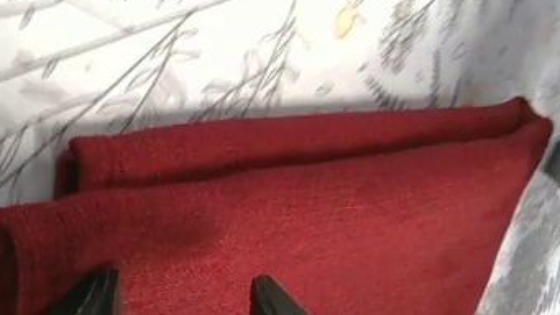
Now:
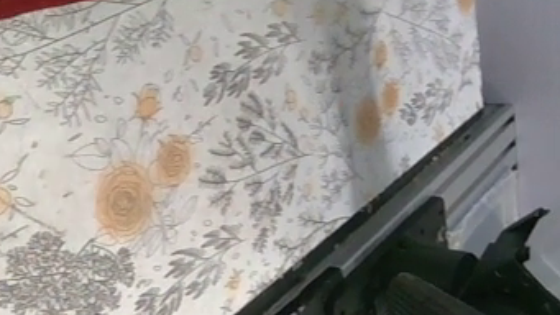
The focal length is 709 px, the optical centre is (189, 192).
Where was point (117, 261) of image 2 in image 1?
out of view
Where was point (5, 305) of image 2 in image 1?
out of view
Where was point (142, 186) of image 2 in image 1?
out of view
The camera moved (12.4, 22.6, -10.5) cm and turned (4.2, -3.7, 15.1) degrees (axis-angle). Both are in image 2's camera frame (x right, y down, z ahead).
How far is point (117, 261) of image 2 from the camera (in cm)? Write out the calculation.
In image 1: out of view, so can't triangulate
Depth ≈ 38.0 cm
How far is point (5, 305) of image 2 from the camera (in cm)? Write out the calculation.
In image 1: out of view, so can't triangulate
Depth ≈ 33.2 cm
